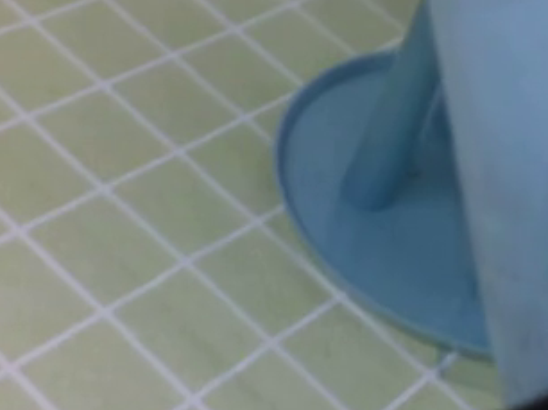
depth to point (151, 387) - 38.7 cm
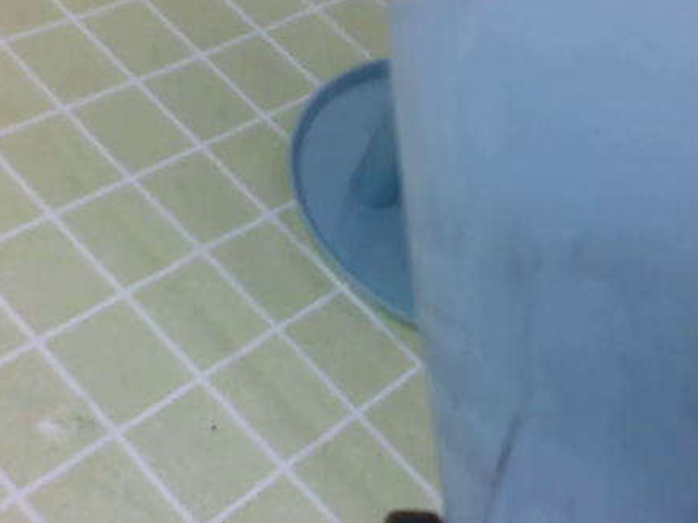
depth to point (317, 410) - 37.5 cm
